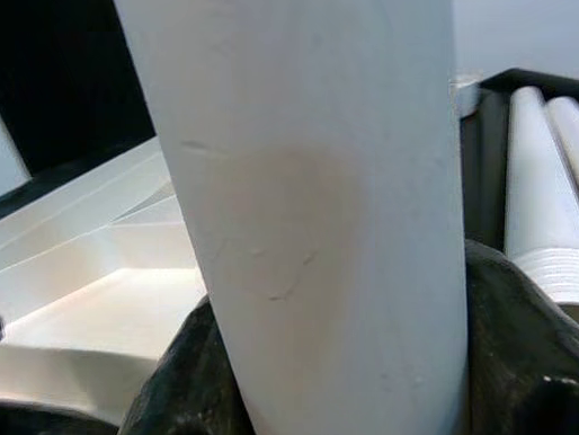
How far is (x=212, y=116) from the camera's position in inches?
2.09

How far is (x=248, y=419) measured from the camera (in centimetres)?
6.6

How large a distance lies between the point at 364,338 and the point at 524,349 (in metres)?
0.021

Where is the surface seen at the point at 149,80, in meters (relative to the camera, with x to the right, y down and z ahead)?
(-0.017, -0.017, 0.056)

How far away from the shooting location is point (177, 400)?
5.7 centimetres

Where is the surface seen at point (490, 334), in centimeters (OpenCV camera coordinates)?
(2.7, 1.6, 6.2)

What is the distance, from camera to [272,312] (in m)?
0.057

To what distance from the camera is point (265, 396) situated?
0.062 m

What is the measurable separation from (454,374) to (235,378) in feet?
0.100

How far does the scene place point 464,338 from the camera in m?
0.064

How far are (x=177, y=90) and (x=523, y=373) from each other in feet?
0.178

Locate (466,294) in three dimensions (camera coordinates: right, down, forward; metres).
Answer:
(0.026, 0.012, 0.068)

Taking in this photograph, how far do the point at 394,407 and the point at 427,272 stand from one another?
0.019 metres

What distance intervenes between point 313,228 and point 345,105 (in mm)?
14

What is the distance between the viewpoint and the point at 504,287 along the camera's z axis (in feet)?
0.217

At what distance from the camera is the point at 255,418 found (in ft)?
0.213

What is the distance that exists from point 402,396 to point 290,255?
0.025 meters

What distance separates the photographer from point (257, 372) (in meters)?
0.061
